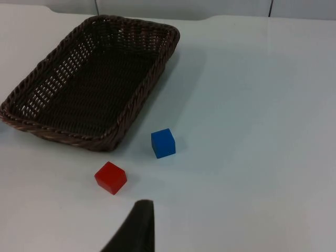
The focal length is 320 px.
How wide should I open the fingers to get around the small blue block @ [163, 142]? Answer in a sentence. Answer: That'd be about 37 millimetres.
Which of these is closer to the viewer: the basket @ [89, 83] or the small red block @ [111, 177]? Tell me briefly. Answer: Going with the small red block.
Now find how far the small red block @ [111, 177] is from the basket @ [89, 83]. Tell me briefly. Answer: 223 millimetres or so.
